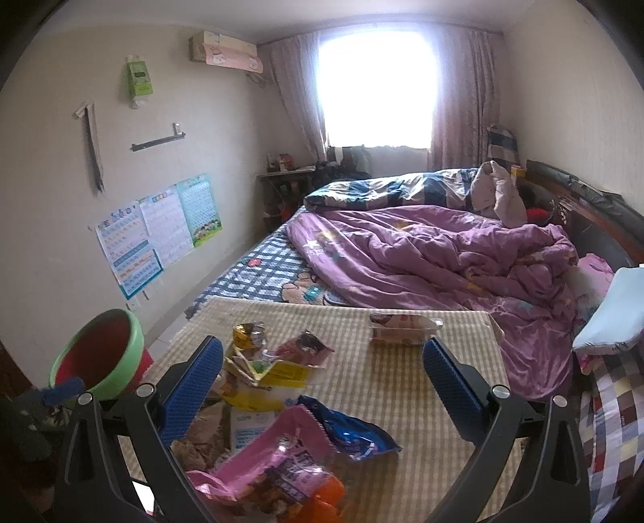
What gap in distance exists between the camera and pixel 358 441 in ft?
0.654

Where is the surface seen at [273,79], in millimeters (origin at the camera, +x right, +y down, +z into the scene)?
(-598, -2309, 2278)

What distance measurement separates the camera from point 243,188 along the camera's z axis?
2.484m

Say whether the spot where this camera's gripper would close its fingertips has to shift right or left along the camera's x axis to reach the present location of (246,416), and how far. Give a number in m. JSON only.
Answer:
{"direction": "left", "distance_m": 0.082}

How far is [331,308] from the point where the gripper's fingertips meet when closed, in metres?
0.291

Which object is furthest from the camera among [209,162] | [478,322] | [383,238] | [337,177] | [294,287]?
[337,177]

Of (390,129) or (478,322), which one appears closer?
(478,322)

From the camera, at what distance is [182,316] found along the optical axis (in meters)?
1.754

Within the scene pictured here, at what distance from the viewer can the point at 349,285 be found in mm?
1008

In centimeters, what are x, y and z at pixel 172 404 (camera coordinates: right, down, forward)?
(-5.0, 4.4, 6.2)

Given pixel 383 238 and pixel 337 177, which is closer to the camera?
pixel 383 238

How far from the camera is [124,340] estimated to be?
37.4 cm

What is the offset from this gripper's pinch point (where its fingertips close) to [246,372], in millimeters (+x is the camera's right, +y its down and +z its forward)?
(-85, 76, 121)

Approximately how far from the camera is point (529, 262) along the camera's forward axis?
0.741 metres

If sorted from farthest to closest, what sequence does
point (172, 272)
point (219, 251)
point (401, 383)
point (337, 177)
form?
point (337, 177)
point (219, 251)
point (172, 272)
point (401, 383)

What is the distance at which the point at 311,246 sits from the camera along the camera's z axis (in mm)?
1347

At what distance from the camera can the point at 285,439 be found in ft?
0.572

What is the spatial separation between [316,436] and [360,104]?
2.954 m

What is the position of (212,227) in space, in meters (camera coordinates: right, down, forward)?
(-1.014, -0.407, 2.104)

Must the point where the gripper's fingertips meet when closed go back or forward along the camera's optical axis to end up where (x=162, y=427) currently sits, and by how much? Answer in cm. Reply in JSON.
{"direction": "back", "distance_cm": 7.6}

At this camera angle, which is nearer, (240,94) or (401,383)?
(401,383)

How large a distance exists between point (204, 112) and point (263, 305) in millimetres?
2203

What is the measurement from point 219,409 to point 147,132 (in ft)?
6.292

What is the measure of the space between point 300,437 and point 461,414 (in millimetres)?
168

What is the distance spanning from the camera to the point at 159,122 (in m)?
1.324

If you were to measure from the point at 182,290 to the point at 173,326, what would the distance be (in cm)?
32.0

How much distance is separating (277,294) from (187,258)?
1.238m
